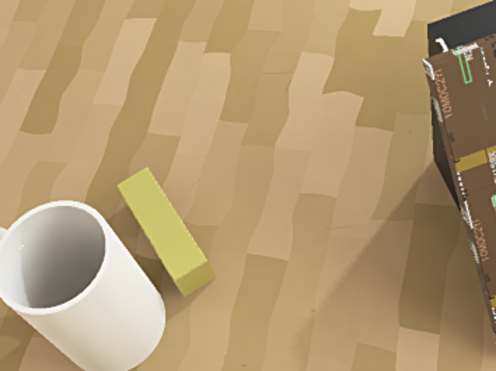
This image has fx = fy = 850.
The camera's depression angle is 57 degrees.
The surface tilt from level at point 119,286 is 90 degrees.
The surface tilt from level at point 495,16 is 0 degrees.
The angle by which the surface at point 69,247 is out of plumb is 0 degrees.
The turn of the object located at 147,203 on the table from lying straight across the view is 60 degrees.
